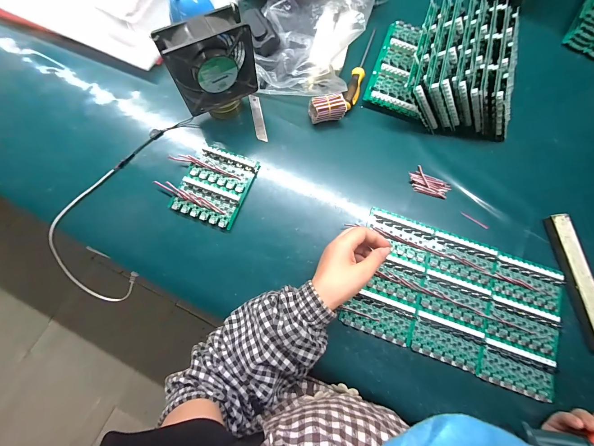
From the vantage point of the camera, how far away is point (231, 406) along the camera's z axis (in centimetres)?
31.7

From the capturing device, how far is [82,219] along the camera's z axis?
416 mm

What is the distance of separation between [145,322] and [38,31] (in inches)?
41.13

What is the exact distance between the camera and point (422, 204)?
1.470ft

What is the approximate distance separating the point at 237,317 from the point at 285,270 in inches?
3.73

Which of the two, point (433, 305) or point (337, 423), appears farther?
point (433, 305)

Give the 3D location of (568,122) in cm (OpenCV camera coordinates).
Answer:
(48.3, -17.9, 47.7)

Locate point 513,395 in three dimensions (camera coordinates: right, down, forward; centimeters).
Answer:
(29.8, 23.6, 36.8)

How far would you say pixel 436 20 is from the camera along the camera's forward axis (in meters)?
0.435

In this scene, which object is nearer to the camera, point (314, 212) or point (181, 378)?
point (181, 378)

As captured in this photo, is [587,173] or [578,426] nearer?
[578,426]

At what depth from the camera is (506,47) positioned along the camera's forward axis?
42.4cm

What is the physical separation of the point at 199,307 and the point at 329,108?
374 millimetres

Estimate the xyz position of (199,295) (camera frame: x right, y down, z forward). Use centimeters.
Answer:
(-14.6, 10.9, 39.9)

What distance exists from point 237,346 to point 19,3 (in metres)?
0.713

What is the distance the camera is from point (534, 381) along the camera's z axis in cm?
37.2

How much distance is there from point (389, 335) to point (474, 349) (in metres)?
0.120

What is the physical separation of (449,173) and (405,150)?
8.3 cm

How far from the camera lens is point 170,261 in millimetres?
408

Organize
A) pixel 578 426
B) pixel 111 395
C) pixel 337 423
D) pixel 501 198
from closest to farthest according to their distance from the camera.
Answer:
pixel 337 423, pixel 578 426, pixel 501 198, pixel 111 395

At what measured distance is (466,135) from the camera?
0.478m

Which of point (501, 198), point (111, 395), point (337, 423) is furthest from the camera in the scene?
point (111, 395)

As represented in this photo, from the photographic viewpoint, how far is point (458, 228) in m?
0.433
